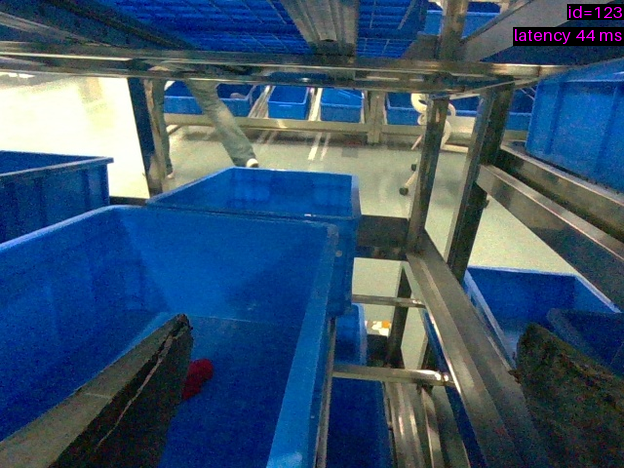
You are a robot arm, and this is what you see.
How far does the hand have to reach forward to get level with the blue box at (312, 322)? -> about 14.3cm
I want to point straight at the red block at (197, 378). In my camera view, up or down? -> down
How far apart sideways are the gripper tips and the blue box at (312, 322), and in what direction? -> 1.5cm left
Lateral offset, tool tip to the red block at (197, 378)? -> 14.7cm left
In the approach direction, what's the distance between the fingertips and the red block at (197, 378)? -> about 22.0cm
